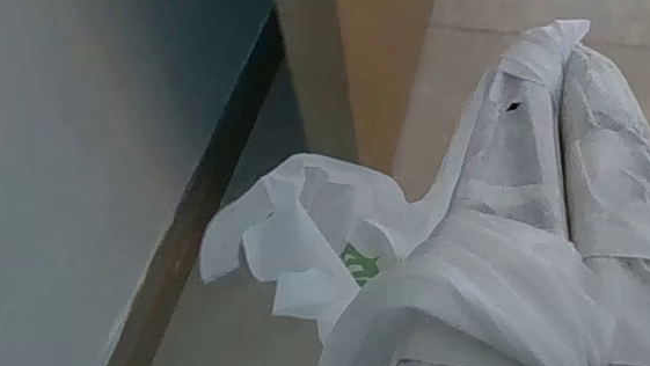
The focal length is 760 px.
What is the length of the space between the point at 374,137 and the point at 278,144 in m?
0.219

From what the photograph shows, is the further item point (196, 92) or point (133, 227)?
point (196, 92)

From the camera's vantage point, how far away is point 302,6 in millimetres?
640

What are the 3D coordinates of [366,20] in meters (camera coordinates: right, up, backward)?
(0.041, 0.162, -0.740)

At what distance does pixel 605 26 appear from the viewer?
1103mm

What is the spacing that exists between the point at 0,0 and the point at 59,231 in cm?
21.1

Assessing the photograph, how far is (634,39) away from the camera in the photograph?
108.1 centimetres

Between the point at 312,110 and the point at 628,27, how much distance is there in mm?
621

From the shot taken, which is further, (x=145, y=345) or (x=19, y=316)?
(x=145, y=345)

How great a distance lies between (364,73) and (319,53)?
0.090 metres

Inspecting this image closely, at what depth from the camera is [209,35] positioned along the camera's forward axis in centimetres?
92.8

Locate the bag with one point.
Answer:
(455,287)

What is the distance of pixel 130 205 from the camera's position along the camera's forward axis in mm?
814

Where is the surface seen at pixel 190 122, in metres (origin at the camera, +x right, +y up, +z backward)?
(-0.151, 0.073, -0.918)

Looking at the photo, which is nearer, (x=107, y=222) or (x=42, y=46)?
(x=42, y=46)

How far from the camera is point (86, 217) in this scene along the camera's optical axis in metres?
0.739

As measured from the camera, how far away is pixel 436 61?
3.614 ft

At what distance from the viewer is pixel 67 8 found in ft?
2.152
